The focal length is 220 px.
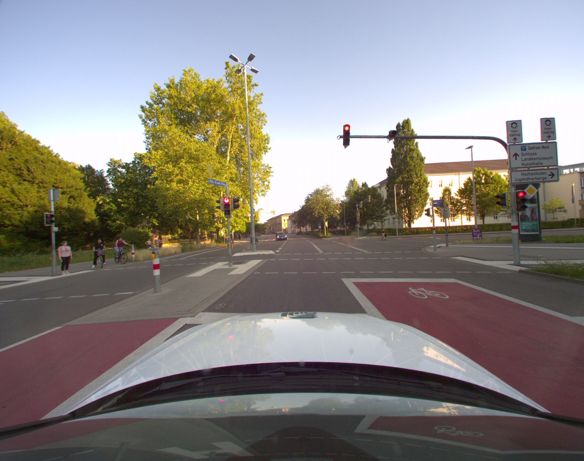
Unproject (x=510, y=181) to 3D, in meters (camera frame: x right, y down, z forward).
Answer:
(8.67, -1.89, 8.84)

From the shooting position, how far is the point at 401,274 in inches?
295

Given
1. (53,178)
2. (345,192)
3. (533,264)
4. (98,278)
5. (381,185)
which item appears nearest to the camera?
(533,264)

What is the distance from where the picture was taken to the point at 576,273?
6.46m

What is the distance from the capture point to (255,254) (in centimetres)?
1553

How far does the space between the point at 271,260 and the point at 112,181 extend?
43.0m

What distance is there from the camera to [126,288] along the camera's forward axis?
696 cm

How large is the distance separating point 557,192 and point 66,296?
7832 centimetres

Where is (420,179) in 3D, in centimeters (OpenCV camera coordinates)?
(2145, -847, 3772)

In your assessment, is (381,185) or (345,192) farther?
(381,185)

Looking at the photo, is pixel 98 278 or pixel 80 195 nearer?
pixel 98 278

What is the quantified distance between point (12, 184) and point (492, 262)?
43662 mm

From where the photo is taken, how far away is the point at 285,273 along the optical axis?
791cm

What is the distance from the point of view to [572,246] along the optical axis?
41.3ft

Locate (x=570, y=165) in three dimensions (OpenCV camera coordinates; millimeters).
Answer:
(61126, -14061, 48657)

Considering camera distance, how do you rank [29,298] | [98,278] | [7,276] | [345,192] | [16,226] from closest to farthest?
1. [29,298]
2. [98,278]
3. [7,276]
4. [16,226]
5. [345,192]

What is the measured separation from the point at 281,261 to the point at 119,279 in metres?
6.73

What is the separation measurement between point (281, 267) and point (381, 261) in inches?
198

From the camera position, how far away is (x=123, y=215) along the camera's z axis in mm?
41369

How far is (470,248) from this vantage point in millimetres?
14789

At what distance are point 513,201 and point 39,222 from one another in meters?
47.0

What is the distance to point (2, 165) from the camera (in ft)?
83.1

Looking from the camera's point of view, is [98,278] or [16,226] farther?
[16,226]
